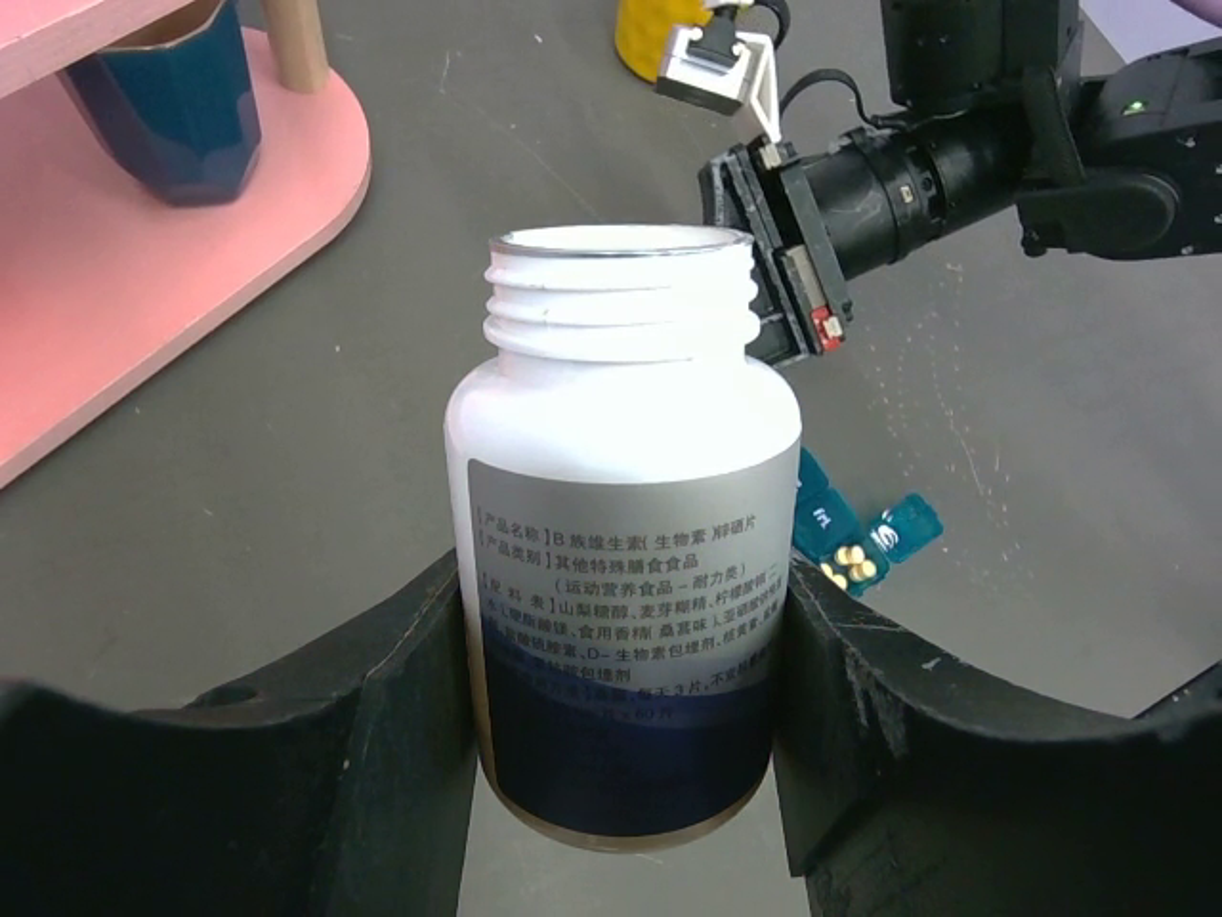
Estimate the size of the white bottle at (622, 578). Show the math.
Physical span ≈ 8.8 cm
Endpoints: (622, 226), (622, 849)
Span in the image = 849 − 226 = 623 px
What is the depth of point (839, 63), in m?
0.607
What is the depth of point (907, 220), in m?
0.331
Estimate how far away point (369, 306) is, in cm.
43.6
